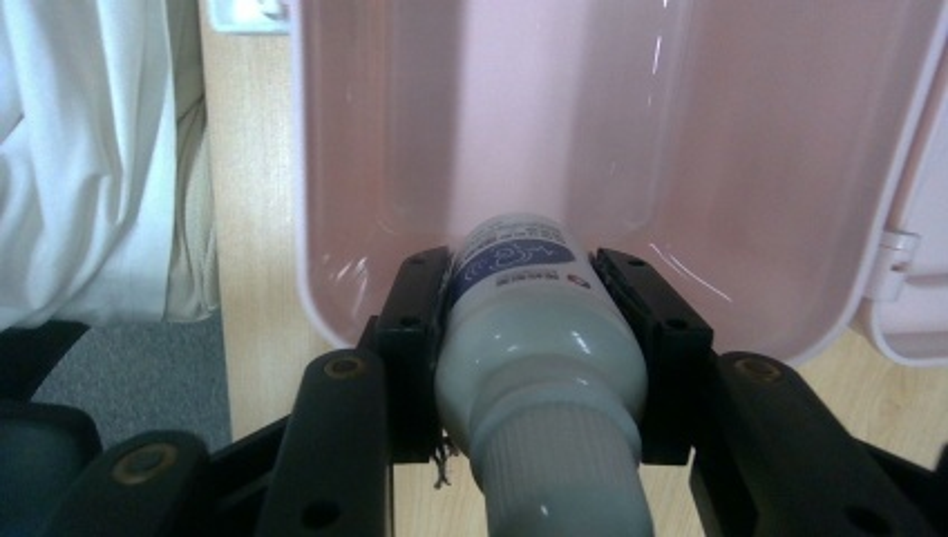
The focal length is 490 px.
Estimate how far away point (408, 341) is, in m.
0.074
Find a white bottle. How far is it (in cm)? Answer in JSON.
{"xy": [542, 383], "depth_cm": 6.2}
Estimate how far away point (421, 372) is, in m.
0.075
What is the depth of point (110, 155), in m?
0.245
